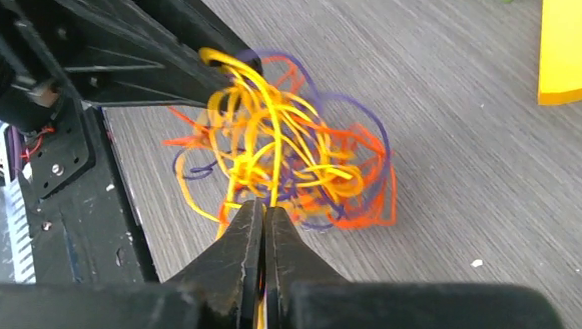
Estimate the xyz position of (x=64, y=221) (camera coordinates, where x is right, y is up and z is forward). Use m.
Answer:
(-0.203, -0.051, 0.376)

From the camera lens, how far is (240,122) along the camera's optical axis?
0.19 m

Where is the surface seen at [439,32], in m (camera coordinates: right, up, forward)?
(0.101, 0.090, 0.299)

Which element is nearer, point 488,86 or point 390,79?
point 488,86

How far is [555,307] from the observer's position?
0.719ft

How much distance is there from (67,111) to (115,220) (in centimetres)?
14.2

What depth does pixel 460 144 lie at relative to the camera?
0.27 metres

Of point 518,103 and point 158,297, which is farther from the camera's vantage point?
point 518,103

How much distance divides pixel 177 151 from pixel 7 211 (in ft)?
0.68

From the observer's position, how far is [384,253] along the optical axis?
261mm

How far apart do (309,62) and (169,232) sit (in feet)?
0.56

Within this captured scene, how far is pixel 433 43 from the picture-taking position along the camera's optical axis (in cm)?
29.8

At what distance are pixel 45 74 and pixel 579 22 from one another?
28.5 centimetres

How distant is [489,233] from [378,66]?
0.14 meters

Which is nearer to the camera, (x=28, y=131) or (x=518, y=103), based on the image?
(x=518, y=103)

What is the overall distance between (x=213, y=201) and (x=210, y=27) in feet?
0.54

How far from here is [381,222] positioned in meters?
0.27

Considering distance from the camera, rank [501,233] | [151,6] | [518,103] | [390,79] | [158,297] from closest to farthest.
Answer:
[158,297], [151,6], [501,233], [518,103], [390,79]

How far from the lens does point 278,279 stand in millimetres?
82

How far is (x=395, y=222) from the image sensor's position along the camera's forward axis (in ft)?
0.87

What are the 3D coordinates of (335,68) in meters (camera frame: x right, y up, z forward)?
(0.032, 0.071, 0.323)

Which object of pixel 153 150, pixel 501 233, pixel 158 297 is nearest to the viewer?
pixel 158 297

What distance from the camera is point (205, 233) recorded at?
317 millimetres
